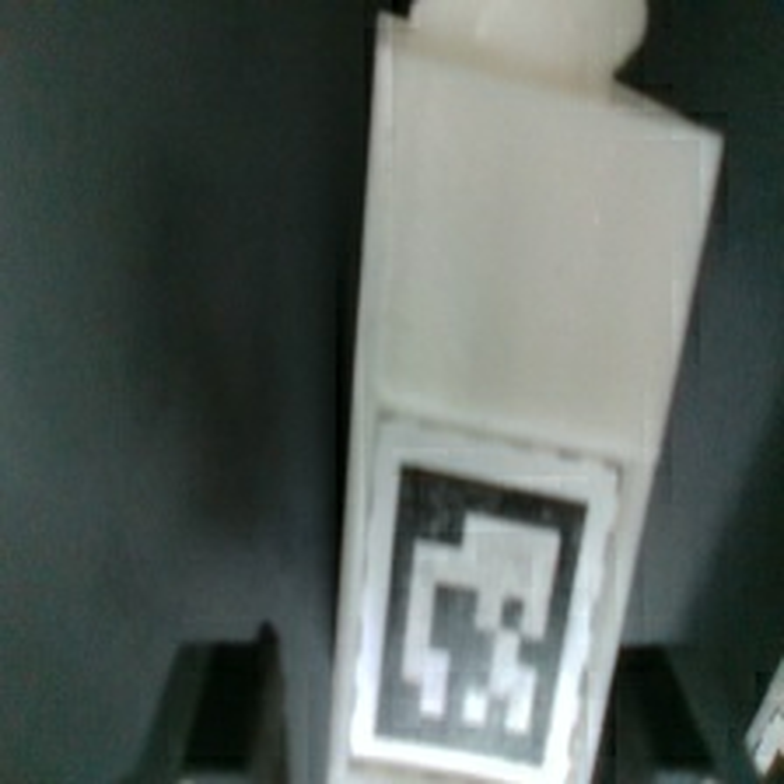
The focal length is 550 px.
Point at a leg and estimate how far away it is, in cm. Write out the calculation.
Location: (509, 386)
Endpoints: (356, 383), (667, 404)
Apparent span = sqrt((667 - 356)^2 + (404 - 383)^2) = 312 px
Actual span: about 3.0 cm
Distance from the camera = focal length * actual span / apparent span = 550 * 3.0 / 312 = 5.3 cm
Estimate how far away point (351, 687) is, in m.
0.062
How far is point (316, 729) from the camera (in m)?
0.100
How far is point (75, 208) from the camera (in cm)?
7.8
